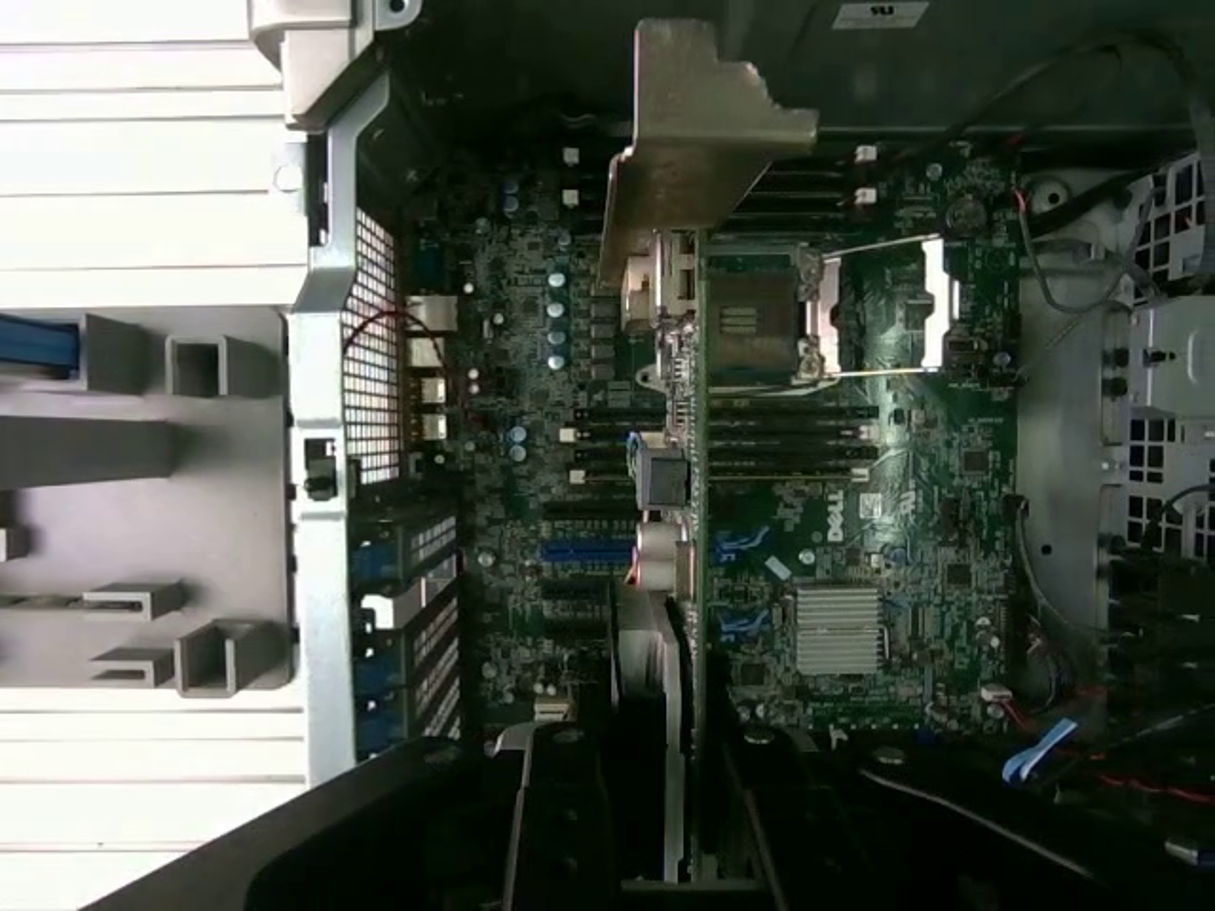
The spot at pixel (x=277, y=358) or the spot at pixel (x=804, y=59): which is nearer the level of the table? spot at pixel (x=277, y=358)
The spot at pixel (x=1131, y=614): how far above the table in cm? 6.9
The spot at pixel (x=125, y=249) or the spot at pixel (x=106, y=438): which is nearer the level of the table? spot at pixel (x=125, y=249)
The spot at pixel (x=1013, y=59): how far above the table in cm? 8.6
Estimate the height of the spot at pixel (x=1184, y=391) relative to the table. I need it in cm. 9.0
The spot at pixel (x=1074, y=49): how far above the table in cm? 10.1
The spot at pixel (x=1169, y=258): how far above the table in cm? 2.6
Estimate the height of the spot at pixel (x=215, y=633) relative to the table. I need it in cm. 1.6
